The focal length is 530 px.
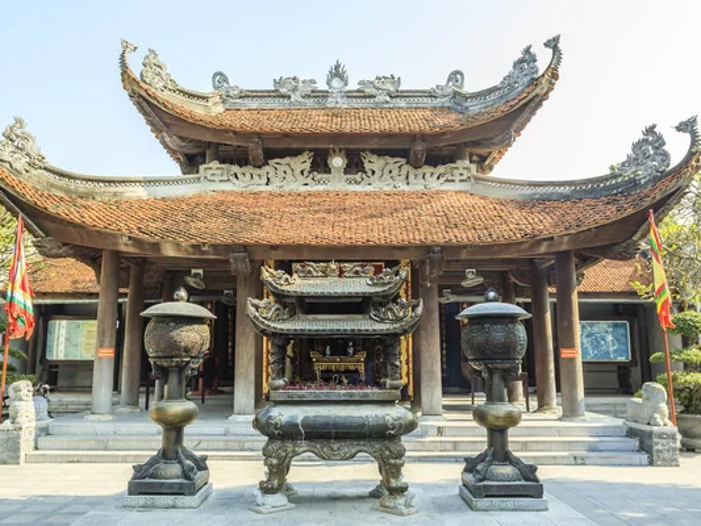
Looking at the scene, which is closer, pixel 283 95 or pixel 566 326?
pixel 566 326

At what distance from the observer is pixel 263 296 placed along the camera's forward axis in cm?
1112

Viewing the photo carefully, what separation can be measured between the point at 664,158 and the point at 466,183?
4.01 meters

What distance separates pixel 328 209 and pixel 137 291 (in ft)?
15.6

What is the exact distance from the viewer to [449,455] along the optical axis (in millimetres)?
9113

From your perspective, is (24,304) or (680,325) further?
(680,325)

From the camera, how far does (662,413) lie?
915cm

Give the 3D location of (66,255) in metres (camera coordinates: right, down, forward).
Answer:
(-5.68, -0.14, 10.45)

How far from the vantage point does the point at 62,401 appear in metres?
15.0

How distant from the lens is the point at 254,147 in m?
12.1

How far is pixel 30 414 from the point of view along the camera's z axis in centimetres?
910

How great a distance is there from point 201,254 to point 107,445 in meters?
3.73

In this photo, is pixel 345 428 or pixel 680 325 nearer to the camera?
pixel 345 428

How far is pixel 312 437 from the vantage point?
5.88 metres

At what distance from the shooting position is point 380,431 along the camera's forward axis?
19.3 ft

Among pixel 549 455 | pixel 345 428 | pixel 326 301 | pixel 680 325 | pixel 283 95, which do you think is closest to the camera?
pixel 345 428

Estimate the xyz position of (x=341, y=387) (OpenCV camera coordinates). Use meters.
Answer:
(-0.11, 1.47, 6.26)

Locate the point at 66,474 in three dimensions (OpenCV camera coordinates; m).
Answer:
(-4.38, 3.25, 8.05)

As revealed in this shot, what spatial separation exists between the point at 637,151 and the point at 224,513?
395 inches

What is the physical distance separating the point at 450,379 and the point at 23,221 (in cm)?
1247

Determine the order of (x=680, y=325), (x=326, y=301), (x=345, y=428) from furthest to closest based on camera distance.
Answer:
1. (x=680, y=325)
2. (x=326, y=301)
3. (x=345, y=428)

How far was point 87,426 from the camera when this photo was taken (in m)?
9.49

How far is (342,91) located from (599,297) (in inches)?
380
